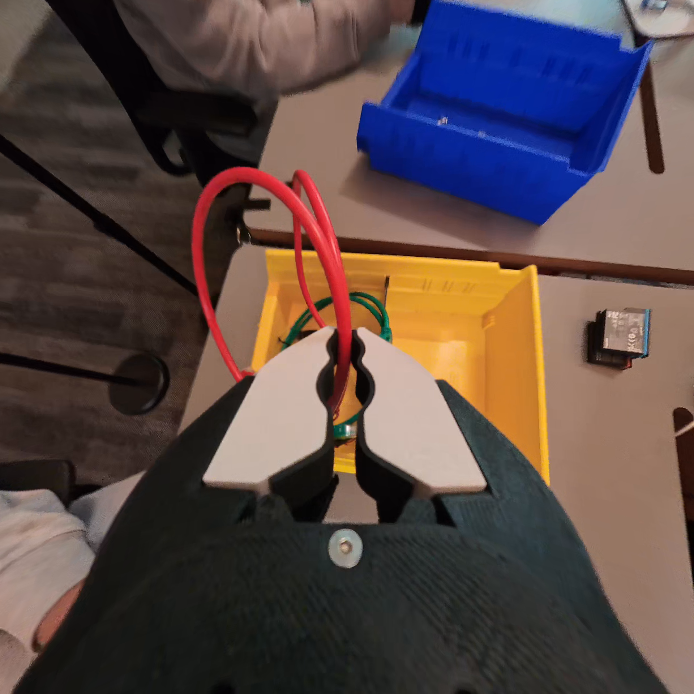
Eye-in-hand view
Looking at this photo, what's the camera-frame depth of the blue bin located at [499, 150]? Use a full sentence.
Along the camera's viewing axis, the blue bin located at [499, 150] is 33.2 cm out.
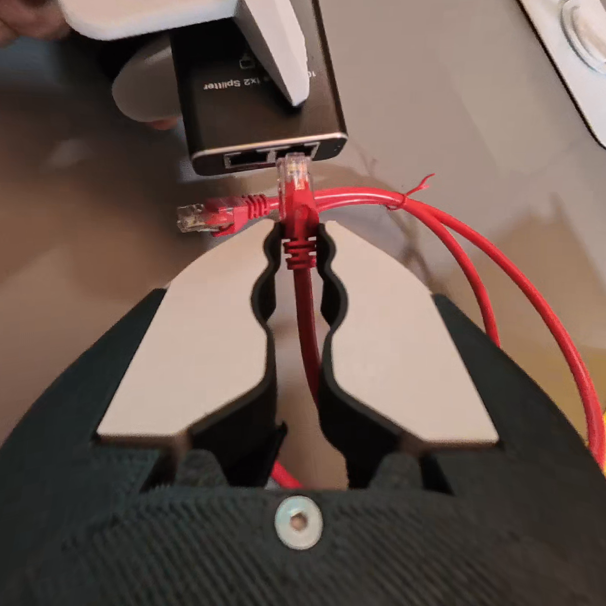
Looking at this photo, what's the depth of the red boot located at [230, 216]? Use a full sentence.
Along the camera's viewing axis, the red boot located at [230, 216] is 15.4 cm out.
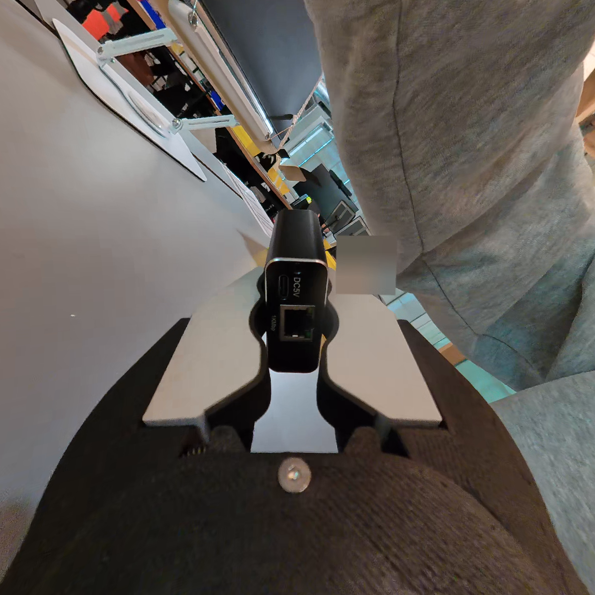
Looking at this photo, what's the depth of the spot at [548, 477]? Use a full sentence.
Along the camera's viewing axis, the spot at [548, 477] is 21.6 cm out.
